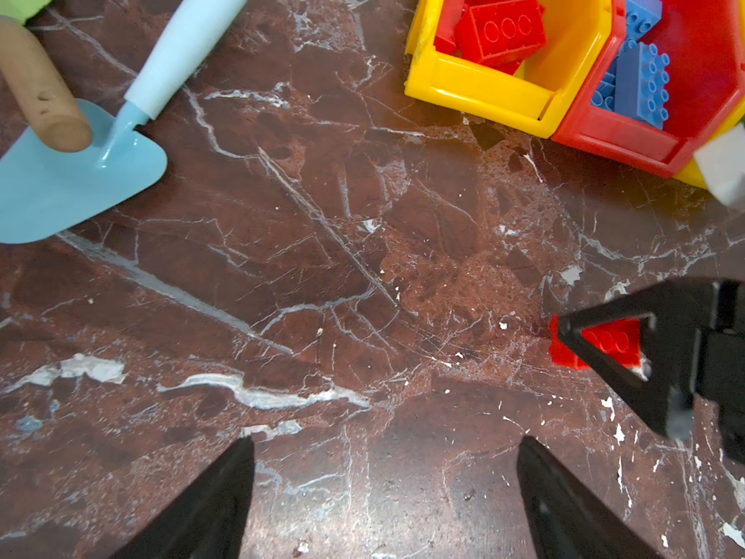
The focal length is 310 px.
Gripper-to-blue trowel at (64,194) alignment offset, please. (in inches)
6.9 inches to the left, 1.9 inches up
How much approach distance remains between the fingertips and the blue trowel at (64,194)? (in inches)
approximately 4.3 inches
